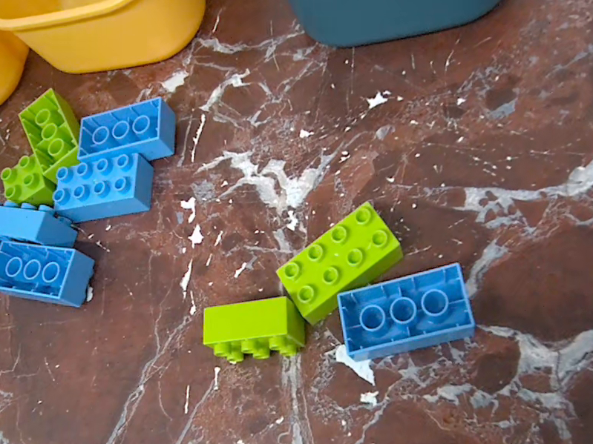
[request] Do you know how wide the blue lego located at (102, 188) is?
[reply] 3.9 centimetres
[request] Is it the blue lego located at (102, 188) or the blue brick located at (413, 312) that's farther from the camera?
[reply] the blue lego
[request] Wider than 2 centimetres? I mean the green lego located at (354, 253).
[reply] yes
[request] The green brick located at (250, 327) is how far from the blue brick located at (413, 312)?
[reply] 8.5 centimetres
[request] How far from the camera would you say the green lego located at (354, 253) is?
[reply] 27.1 centimetres
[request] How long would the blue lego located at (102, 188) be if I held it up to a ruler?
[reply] 6.7 centimetres
